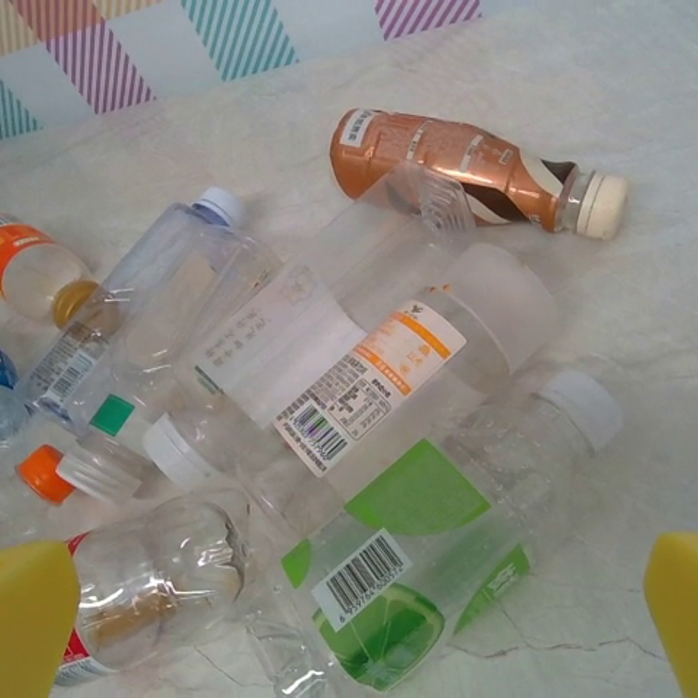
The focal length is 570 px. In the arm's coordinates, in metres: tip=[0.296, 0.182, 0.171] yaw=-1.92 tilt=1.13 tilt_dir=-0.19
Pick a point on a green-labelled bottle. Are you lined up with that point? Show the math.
Green-labelled bottle: pixel (416, 537)
Going straight down, the gripper lands at: (496, 683)
Offset right in the image ≈ -0.013 m
Offset up in the image ≈ 0.038 m
Image right, in the arm's axes = (cos(yaw), sin(yaw)) = (cos(-1.92), sin(-1.92)) = (-0.342, -0.940)
Image up, in the arm's axes = (-sin(yaw), cos(yaw)) = (0.940, -0.342)
Move = offset right * image right + offset up * image up = -0.013 * (-0.342, -0.940) + 0.038 * (0.940, -0.342) = (0.040, -0.001) m
Goal = tip + move = (0.296, 0.182) + (0.040, -0.001) = (0.336, 0.181) m
Distance to move = sqrt(0.040^2 + (-0.001)^2) = 0.040 m
Lined up (within 0.02 m)? 0.040 >= 0.02, so no
